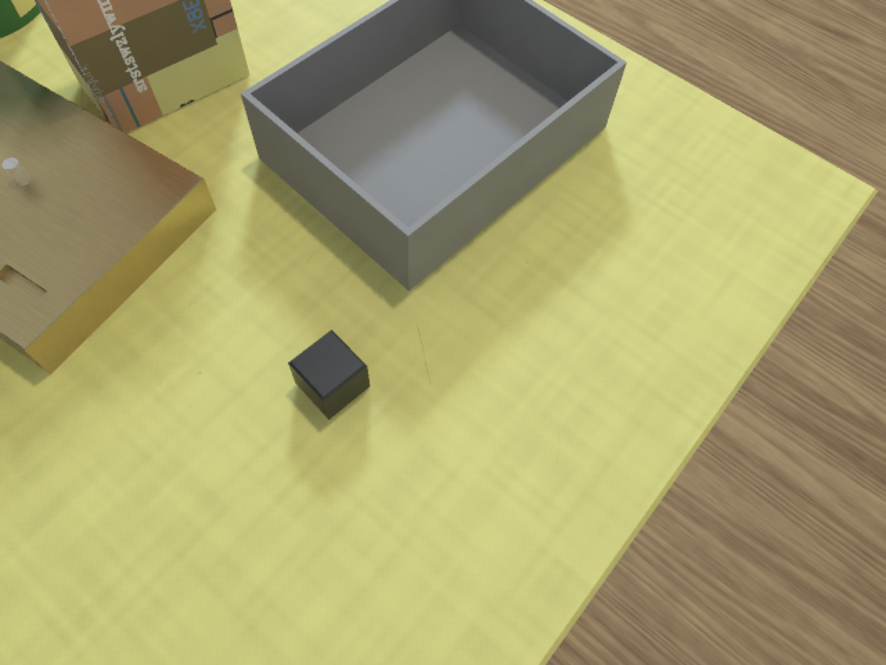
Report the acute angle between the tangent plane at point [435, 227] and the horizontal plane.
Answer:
90°.
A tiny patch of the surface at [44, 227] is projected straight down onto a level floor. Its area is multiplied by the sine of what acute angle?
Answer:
90°.
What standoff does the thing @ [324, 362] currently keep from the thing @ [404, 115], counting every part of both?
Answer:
40 mm.
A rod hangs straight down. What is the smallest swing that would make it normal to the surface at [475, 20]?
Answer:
90°.
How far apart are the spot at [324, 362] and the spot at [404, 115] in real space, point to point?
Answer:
140 mm.
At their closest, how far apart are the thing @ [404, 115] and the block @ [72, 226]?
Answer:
31 mm.
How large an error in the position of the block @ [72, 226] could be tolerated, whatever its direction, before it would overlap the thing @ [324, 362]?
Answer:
79 mm.
